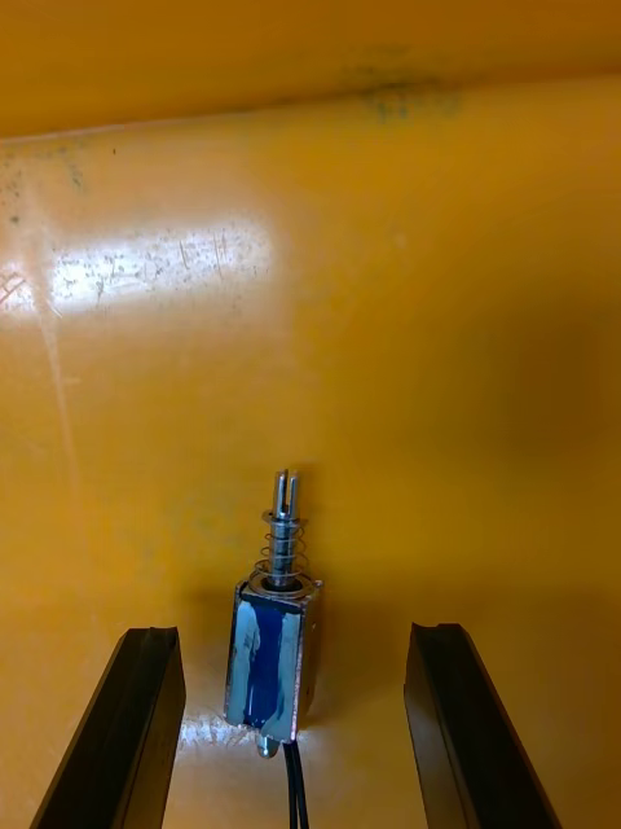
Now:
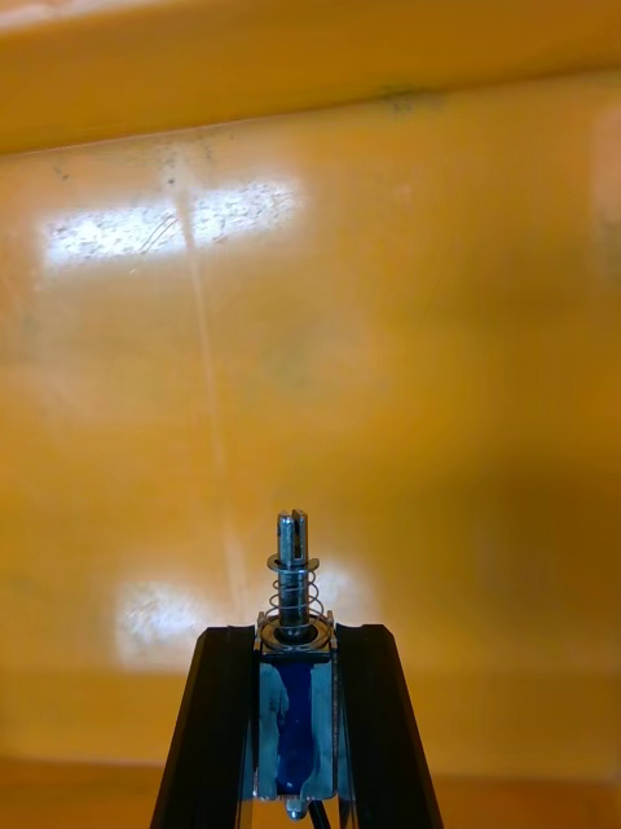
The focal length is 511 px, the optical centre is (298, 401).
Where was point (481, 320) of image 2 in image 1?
[522, 450]
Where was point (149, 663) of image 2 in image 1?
out of view
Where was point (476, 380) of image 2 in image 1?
[513, 543]
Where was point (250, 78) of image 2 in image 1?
[115, 27]
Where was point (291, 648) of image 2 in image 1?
moved
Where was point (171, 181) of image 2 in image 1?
[15, 219]
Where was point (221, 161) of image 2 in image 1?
[97, 188]
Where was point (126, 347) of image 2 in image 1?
out of view
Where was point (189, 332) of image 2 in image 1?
[47, 460]
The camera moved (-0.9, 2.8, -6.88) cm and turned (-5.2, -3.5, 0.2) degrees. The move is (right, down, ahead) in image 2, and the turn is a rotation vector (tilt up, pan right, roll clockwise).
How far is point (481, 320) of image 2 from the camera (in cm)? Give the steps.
In image 1: (522, 450)
Lens distortion: small
Corrected for the turn = (522, 450) rotated by (5.2, 3.5, -0.2) degrees = (559, 403)
Disparity in y = 403 − 320 = 83 px
Pixels from centre = 403 − 401 = 2 px
Depth = (focal length × move down − pixels from centre × move ahead) / disparity = (511 × 2.8 − 2 × (-6.88)) / 83 = (1430.8 − (-13.76)) / 83 = 1444.56 / 83 = 17.4 cm
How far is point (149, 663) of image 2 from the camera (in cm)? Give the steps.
In image 1: out of view, so can't triangulate
Estimated depth ≈ 22.5 cm
